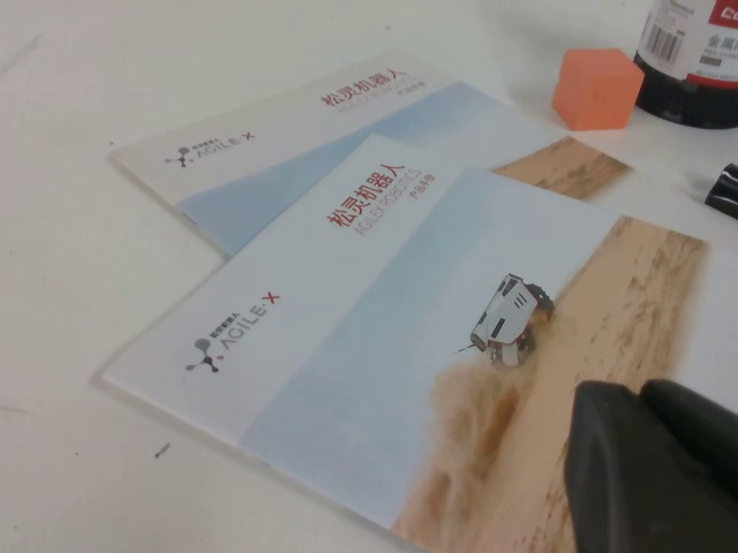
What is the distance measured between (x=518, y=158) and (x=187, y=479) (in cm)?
24.7

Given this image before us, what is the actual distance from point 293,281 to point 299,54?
0.758 feet

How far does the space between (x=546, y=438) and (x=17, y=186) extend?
281 mm

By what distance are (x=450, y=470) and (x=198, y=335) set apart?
114 millimetres

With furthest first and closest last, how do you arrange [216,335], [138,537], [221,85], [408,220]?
[221,85], [408,220], [216,335], [138,537]

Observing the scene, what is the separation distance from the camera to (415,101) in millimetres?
434

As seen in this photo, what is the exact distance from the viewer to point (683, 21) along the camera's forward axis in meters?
0.392

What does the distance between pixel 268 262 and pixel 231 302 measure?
0.029 meters

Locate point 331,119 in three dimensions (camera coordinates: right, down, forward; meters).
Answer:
(-0.024, -0.097, 0.415)

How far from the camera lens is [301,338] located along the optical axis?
283 millimetres

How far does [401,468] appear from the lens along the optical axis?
0.241 m

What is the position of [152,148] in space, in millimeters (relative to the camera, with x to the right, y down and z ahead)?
(-118, -73, 381)

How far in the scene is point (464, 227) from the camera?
337 mm

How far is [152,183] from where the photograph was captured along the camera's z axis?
0.357 meters

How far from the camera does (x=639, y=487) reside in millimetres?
82

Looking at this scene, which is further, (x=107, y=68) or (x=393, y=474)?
(x=107, y=68)

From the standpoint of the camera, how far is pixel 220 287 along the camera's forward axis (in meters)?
0.303

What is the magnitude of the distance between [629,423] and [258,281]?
22.5 centimetres

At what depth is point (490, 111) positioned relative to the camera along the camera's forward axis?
42.9 cm

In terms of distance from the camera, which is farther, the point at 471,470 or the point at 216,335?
the point at 216,335

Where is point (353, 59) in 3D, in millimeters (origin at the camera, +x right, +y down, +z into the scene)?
(-12, -152, 477)

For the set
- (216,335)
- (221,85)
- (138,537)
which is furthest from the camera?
(221,85)

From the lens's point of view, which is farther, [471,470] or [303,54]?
[303,54]
